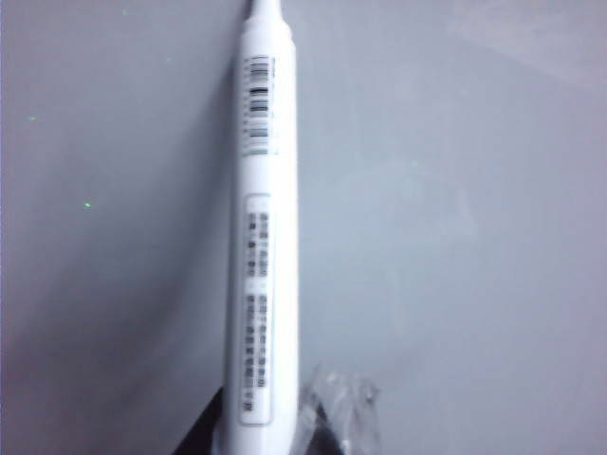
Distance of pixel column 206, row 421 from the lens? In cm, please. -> 8.5
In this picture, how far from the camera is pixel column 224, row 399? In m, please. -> 0.091
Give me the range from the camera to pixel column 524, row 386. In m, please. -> 0.191
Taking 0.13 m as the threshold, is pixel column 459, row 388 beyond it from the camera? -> yes
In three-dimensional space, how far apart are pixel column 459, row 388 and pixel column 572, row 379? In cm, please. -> 4.9
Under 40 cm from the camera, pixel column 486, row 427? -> yes
